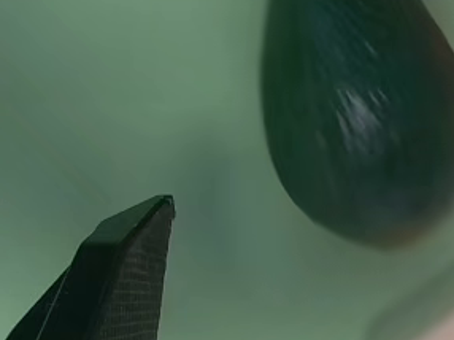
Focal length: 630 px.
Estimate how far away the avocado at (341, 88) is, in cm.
17.9
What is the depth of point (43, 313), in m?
0.088
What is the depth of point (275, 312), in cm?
19.8
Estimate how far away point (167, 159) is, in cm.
17.5
